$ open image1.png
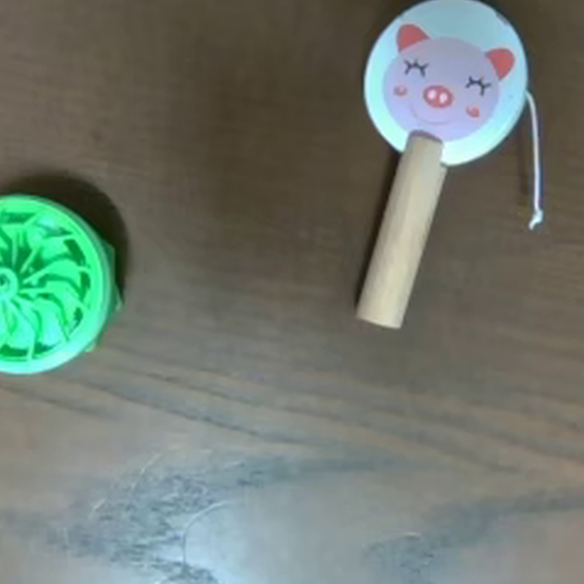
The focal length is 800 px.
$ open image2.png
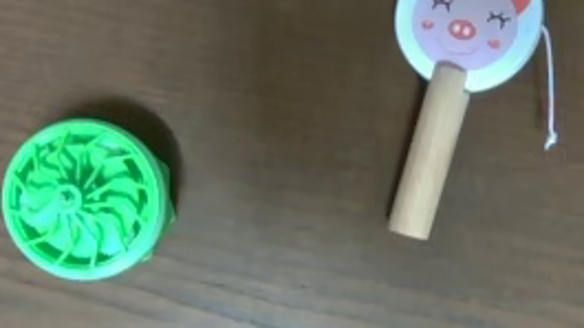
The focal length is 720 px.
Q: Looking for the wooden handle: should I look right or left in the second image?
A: right
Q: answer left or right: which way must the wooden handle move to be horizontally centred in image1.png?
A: left
